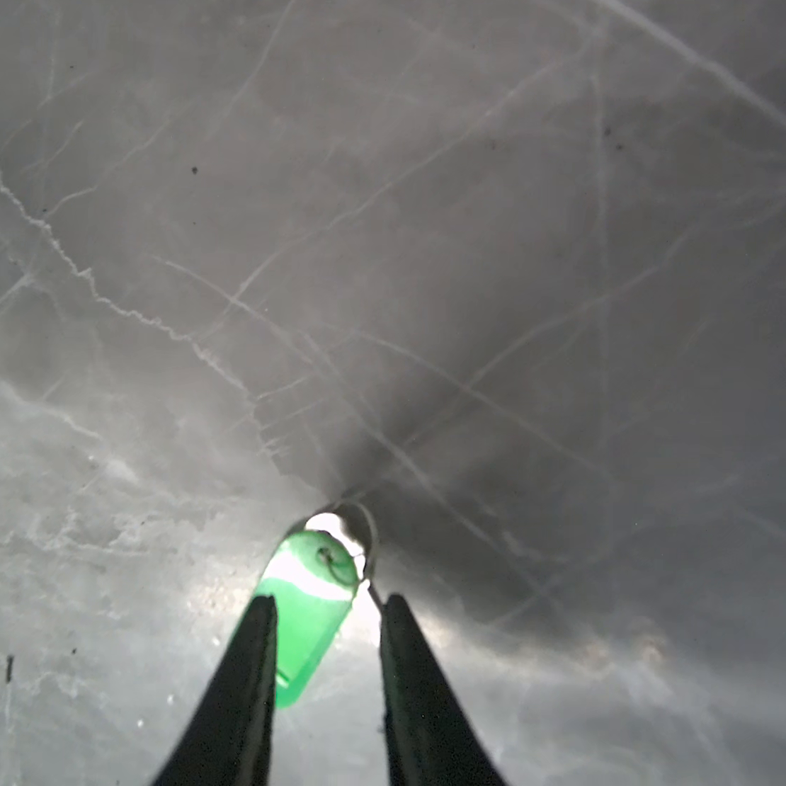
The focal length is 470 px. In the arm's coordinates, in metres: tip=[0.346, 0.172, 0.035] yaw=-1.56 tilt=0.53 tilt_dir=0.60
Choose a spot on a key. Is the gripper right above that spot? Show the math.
Key: at (306, 613)
Where the gripper would land: (341, 576)
Offset right in the image: about -0.007 m
Offset up in the image: about -0.009 m
Image right, in the arm's axes = (cos(yaw), sin(yaw)) = (cos(-1.56), sin(-1.56)) = (0.011, -1.000)
Image up, in the arm's axes = (-sin(yaw), cos(yaw)) = (1.000, 0.011)
Move = offset right * image right + offset up * image up = -0.007 * (0.011, -1.000) + (-0.009) * (1.000, 0.011) = (-0.009, 0.007) m
New position = tip + move = (0.346, 0.172) + (-0.009, 0.007) = (0.337, 0.179) m
Length of the move = sqrt((-0.009)^2 + 0.007^2) = 0.011 m
Lined up (within 0.02 m)? 0.011 < 0.02, so yes
